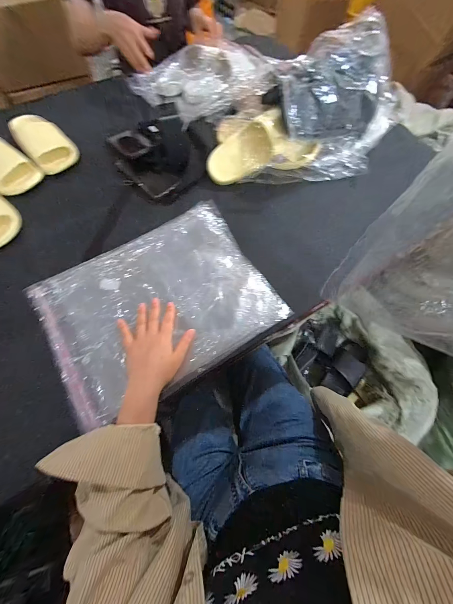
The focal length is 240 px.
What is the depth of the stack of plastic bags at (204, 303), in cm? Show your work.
Edge pixels: (61, 381), (268, 281)
Physical span ≈ 42.9 cm
Apparent span = √((268 - 61)² + (381 - 281)²) = 230 px
Depth = focal length · physical span / apparent span = 240 · 42.9 / 230 = 44.8 cm
